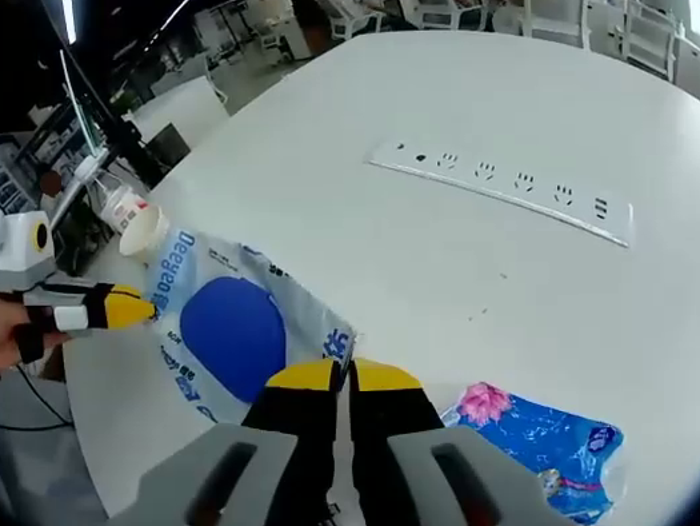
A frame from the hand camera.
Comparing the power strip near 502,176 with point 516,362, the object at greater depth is the power strip near 502,176.
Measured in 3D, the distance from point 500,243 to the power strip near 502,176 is 3 inches.
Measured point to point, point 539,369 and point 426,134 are 11 inches apart.
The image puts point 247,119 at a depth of 20 inches.
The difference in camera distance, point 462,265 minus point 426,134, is -4 inches.
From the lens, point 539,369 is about 6 inches away.
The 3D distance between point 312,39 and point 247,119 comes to 123 inches.
